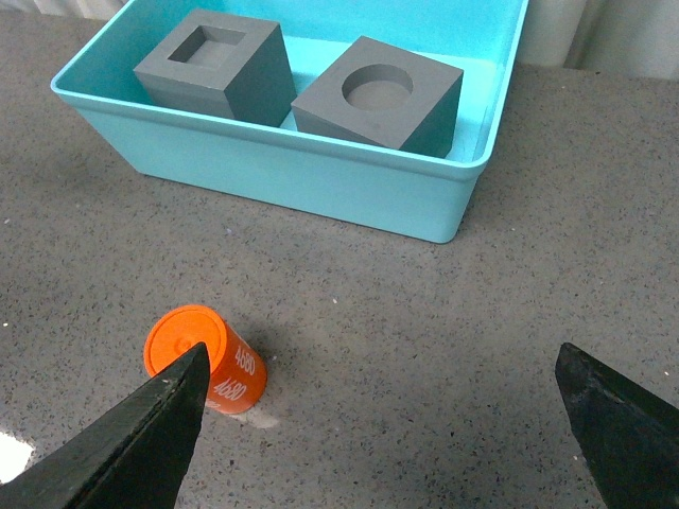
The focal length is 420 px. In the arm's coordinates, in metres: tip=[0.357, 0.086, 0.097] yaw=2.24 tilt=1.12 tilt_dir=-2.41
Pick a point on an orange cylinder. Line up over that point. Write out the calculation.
Orange cylinder: pixel (237, 366)
Going straight down, the gripper lands at: (391, 465)
Offset right in the image: about -0.080 m
Offset up in the image: about 0.042 m
Image right, in the arm's axes = (cos(yaw), sin(yaw)) = (cos(2.24), sin(2.24)) = (-0.620, 0.784)
Image up, in the arm's axes = (-sin(yaw), cos(yaw)) = (-0.784, -0.620)
Move = offset right * image right + offset up * image up = -0.080 * (-0.620, 0.784) + 0.042 * (-0.784, -0.620) = (0.017, -0.089) m
Goal = tip + move = (0.357, 0.086) + (0.017, -0.089) = (0.374, -0.003) m
Length of the move = sqrt(0.017^2 + (-0.089)^2) = 0.091 m
Already lined up (within 0.02 m)? 0.091 >= 0.02, so no
